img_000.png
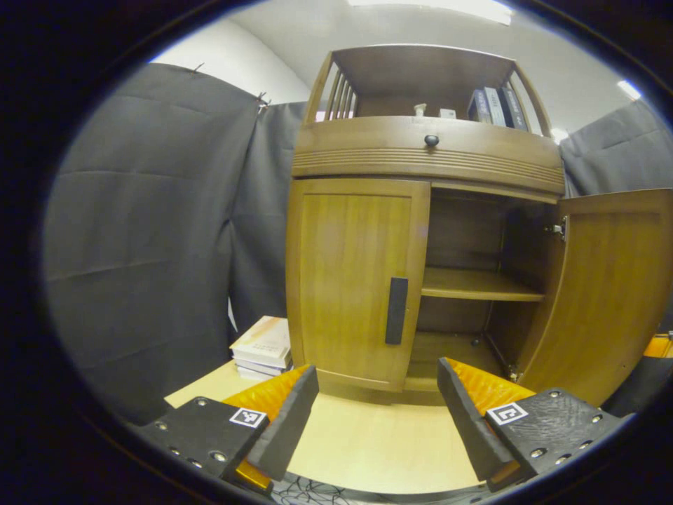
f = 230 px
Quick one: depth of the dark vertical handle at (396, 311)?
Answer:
Looks like 16.6 inches.
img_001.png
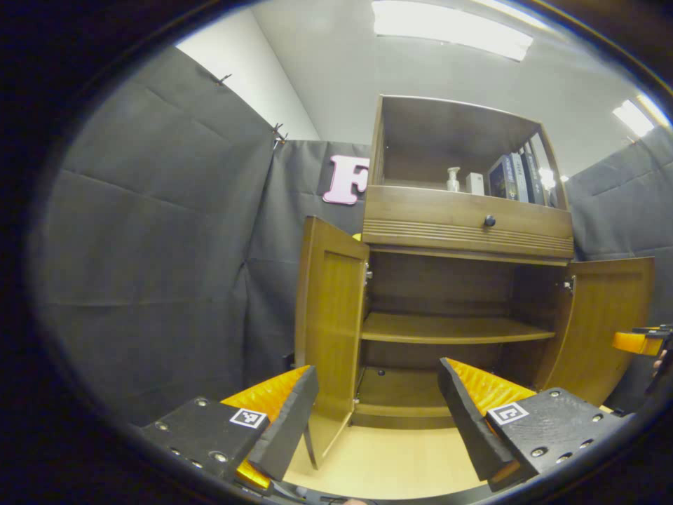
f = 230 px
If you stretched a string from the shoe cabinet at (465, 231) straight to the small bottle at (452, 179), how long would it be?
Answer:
I'd say 13.7 inches.
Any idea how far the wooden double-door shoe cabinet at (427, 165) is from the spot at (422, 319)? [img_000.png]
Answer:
Estimated: 24.9 inches.
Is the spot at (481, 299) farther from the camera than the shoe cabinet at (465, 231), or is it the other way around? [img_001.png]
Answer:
The spot at (481, 299), by depth.
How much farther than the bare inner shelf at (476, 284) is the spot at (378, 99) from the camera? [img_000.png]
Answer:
It's 9.0 inches farther away.
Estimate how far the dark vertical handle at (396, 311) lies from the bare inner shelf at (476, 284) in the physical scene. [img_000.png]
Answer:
About 8.5 inches, straight-line.
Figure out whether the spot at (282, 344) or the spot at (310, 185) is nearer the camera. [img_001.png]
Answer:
The spot at (282, 344) is closer to the camera.
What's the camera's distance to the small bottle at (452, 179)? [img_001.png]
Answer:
That's 26.8 inches.
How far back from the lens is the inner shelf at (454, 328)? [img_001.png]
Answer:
I'd estimate 21.6 inches.
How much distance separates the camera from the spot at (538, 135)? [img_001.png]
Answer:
I'd say 18.0 inches.
